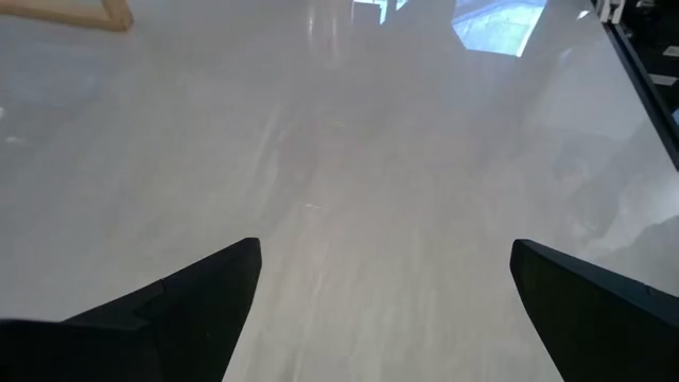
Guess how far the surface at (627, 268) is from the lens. ~0.196 metres
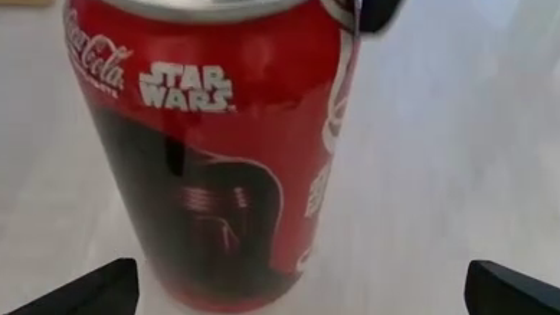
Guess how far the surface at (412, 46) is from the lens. ~0.280 metres
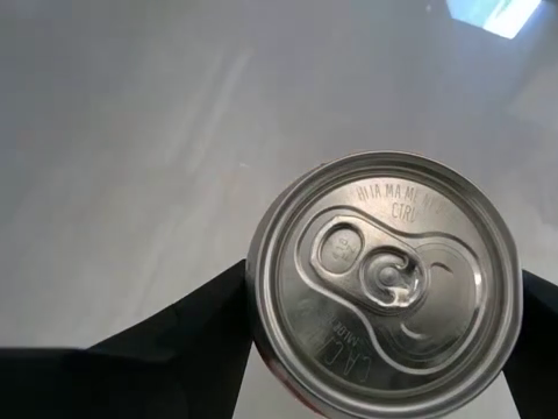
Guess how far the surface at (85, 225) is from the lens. ~0.243 metres
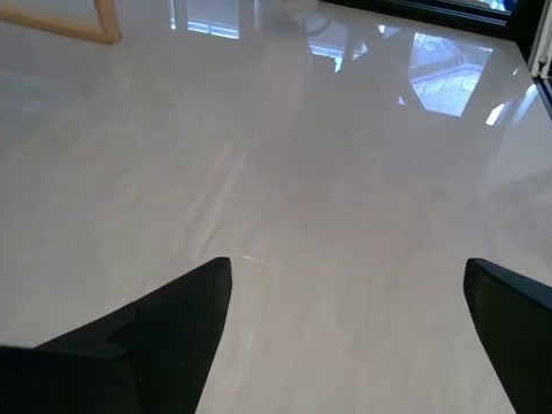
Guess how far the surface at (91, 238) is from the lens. ~0.230 metres
